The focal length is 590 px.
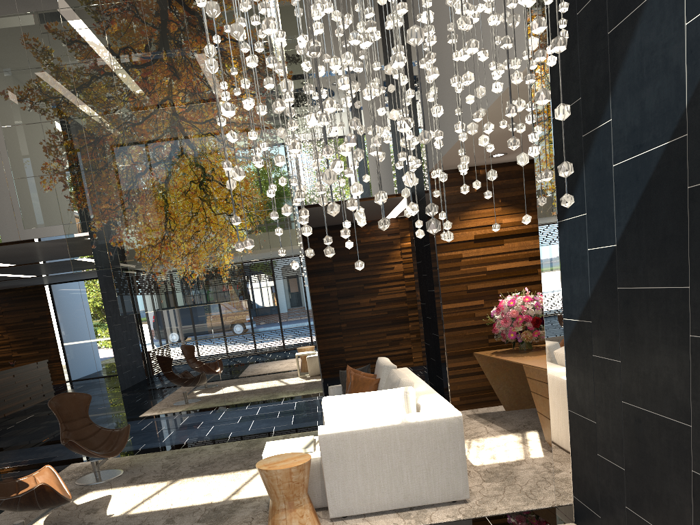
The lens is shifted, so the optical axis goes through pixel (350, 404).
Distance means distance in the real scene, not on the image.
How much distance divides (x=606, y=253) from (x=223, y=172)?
5297mm

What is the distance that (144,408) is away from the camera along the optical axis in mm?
8344

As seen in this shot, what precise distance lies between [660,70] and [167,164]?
5901 mm

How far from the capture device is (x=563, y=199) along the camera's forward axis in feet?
6.10

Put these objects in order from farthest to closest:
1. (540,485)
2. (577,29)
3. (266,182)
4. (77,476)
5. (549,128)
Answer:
(266,182) → (77,476) → (540,485) → (549,128) → (577,29)

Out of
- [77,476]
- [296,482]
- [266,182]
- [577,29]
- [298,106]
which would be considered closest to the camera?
[577,29]

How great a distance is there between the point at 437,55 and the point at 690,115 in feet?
13.6

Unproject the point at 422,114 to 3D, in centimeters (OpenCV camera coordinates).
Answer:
(20, -78, 158)

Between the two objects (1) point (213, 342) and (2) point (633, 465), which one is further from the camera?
(1) point (213, 342)

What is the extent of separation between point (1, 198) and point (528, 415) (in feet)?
23.7

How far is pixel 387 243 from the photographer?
1094 cm

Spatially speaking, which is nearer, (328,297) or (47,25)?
(47,25)

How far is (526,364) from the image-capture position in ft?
18.0

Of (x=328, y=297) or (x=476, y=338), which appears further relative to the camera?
(x=328, y=297)

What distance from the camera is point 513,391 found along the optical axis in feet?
22.4

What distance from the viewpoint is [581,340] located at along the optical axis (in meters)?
3.30

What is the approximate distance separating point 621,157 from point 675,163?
417 mm

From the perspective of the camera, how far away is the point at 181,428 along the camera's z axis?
8.36 meters

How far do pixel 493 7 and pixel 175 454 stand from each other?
18.9 ft

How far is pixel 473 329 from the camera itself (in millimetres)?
7012

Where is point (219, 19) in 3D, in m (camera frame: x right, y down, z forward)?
(-1.47, -4.34, 6.65)

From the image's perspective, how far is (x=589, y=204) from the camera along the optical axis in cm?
299

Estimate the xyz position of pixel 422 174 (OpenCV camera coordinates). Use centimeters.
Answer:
(86, -272, 698)
